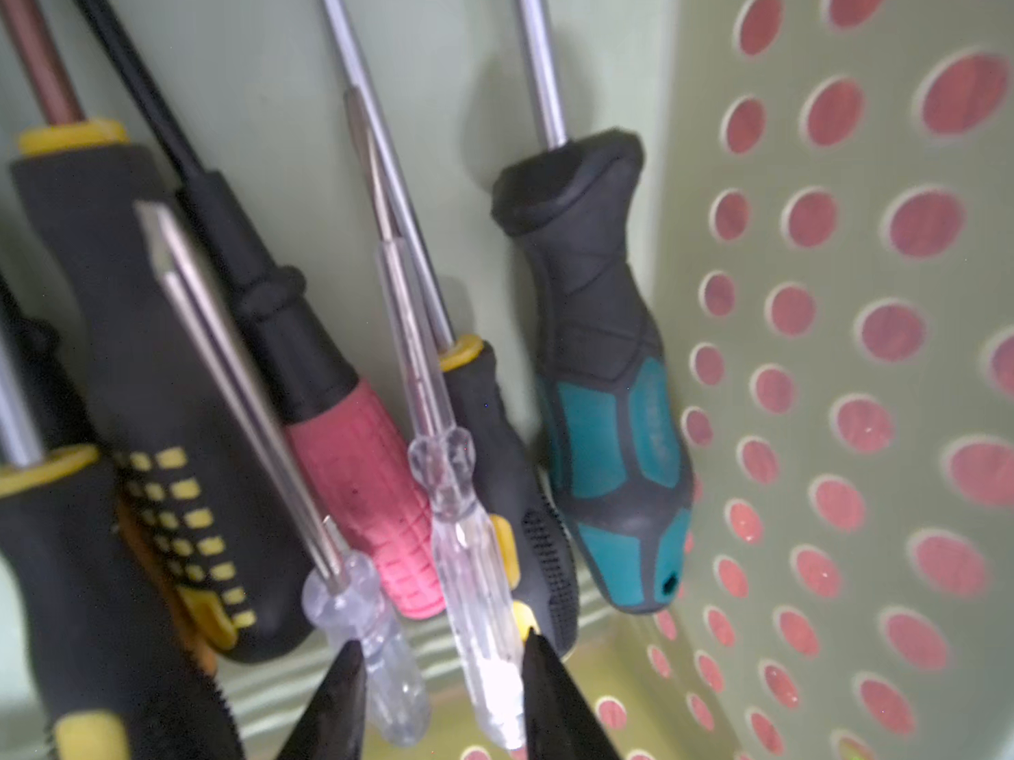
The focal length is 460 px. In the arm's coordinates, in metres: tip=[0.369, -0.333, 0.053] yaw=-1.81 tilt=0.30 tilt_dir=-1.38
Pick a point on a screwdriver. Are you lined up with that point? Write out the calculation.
Screwdriver: at (620, 465)
Where the gripper would land: (429, 607)
Gap right in the image ≈ 0.042 m
Gap up in the image ≈ 0.031 m
Image right, in the arm's axes = (cos(yaw), sin(yaw)) = (cos(-1.81), sin(-1.81)) = (-0.237, -0.972)
Image up, in the arm's axes = (-sin(yaw), cos(yaw)) = (0.972, -0.237)
Move = gap right × image right + gap up × image up = 0.042 × (-0.237, -0.972) + 0.031 × (0.972, -0.237) = (0.020, -0.048) m
Goal = tip + move = (0.369, -0.333) + (0.020, -0.048) = (0.389, -0.381) m
Distance to move = √(0.020² + (-0.048)²) = 0.052 m
Lined up (within 0.02 m)? 0.052 ≥ 0.02, so no
